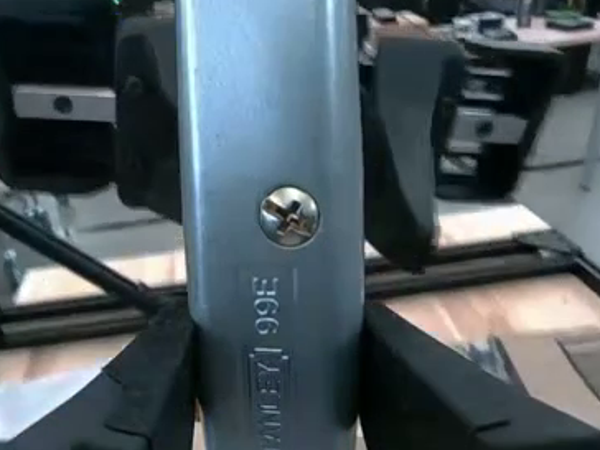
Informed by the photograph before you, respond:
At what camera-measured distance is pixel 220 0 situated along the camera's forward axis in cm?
8.0

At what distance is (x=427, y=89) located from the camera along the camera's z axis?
0.161 m

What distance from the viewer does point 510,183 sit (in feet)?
0.693

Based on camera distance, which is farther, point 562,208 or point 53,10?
point 562,208

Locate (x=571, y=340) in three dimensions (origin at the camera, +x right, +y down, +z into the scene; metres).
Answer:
(0.206, 0.089, 0.441)

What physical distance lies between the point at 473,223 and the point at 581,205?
2.136 m

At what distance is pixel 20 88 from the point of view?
160mm

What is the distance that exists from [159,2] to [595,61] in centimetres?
460.0

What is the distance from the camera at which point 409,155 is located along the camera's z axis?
139 millimetres

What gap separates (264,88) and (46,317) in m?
0.663

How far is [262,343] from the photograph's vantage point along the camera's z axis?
0.089 m

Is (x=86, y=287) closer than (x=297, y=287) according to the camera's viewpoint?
No

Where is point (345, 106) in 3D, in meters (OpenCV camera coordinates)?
(0.007, -0.018, 0.085)

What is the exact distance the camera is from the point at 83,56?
163mm

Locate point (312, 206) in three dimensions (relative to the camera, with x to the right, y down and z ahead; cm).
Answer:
(0.2, -0.3, 8.6)

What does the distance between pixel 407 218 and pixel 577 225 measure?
2689 mm

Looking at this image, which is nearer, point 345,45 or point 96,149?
point 345,45

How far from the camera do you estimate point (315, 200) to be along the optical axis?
86 millimetres

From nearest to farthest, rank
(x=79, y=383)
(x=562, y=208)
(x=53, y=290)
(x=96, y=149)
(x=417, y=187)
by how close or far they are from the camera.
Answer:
1. (x=417, y=187)
2. (x=96, y=149)
3. (x=79, y=383)
4. (x=53, y=290)
5. (x=562, y=208)

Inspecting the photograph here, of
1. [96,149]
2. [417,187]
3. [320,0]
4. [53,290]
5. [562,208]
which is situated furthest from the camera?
[562,208]

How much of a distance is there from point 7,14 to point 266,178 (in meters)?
0.113

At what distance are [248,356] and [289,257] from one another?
18 millimetres

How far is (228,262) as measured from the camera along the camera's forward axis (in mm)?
87
